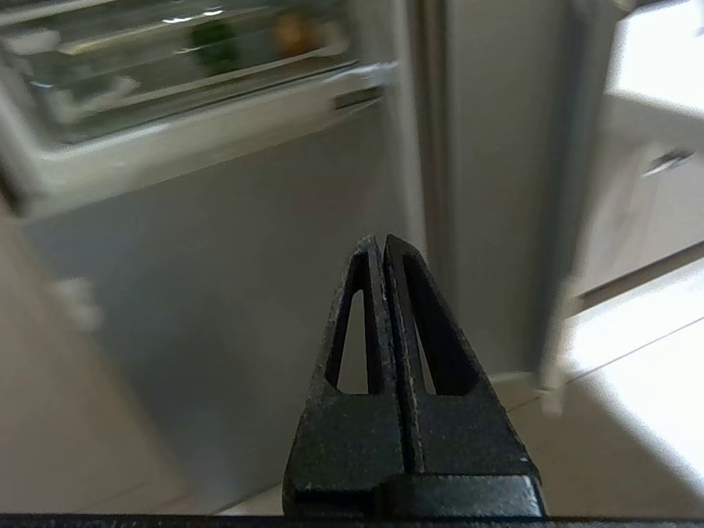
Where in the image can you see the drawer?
(164,88)

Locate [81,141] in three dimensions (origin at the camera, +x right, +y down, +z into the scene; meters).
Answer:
(-0.393, -0.178, 0.678)

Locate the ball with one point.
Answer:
(292, 31)

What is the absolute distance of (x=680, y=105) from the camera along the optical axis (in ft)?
1.615

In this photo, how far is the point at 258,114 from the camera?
744 millimetres

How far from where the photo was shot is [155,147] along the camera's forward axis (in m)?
0.713

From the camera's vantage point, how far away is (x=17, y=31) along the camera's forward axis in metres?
0.579

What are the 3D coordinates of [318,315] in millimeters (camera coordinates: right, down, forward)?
(-64, 97, 907)

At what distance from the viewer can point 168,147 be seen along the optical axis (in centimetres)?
71.9

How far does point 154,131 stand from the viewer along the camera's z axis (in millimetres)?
703

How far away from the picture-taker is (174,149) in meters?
0.724

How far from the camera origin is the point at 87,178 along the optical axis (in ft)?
2.272
